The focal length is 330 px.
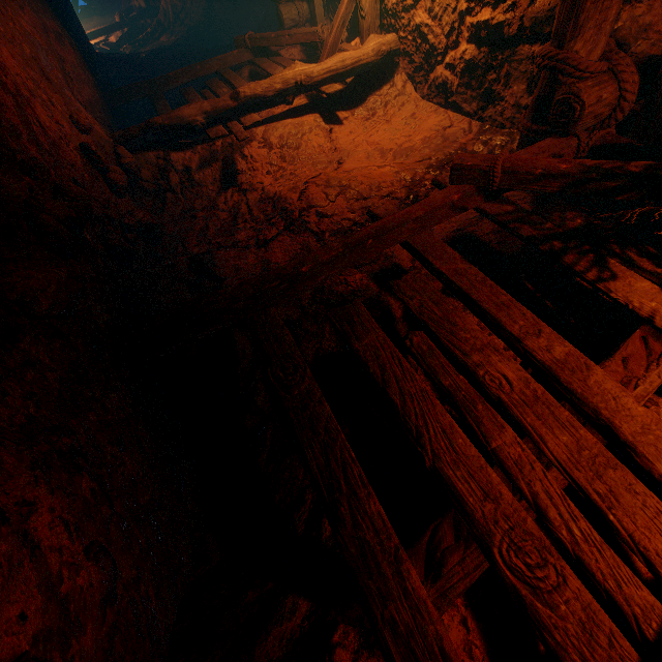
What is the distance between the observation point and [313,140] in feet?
15.8

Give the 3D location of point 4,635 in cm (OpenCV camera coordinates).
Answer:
(-79, 74, 80)

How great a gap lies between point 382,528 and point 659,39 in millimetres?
4017

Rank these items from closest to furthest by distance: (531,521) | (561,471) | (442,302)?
(531,521) < (561,471) < (442,302)

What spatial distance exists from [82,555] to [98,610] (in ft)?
0.59

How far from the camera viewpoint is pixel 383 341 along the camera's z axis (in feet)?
6.70

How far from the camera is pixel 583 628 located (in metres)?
1.18

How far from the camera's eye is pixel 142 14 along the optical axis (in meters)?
11.4

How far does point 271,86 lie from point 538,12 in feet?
10.4

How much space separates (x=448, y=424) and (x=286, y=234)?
2.62 m

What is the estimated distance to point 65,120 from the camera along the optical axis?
3207mm

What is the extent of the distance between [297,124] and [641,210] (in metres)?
4.40

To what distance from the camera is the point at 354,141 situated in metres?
4.89

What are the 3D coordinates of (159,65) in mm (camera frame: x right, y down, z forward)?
(-4368, -6769, 8445)

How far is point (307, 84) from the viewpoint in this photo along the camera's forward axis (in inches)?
186

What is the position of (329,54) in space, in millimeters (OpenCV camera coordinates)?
(-25, -4483, 5363)

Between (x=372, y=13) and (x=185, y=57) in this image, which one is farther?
(x=185, y=57)

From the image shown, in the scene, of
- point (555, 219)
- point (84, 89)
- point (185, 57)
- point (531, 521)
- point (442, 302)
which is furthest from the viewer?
point (185, 57)

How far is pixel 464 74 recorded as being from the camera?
4219 millimetres

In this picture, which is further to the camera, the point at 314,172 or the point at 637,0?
the point at 314,172

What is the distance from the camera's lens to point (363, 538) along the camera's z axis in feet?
4.70

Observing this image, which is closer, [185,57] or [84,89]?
[84,89]

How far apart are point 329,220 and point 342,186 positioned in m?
0.61
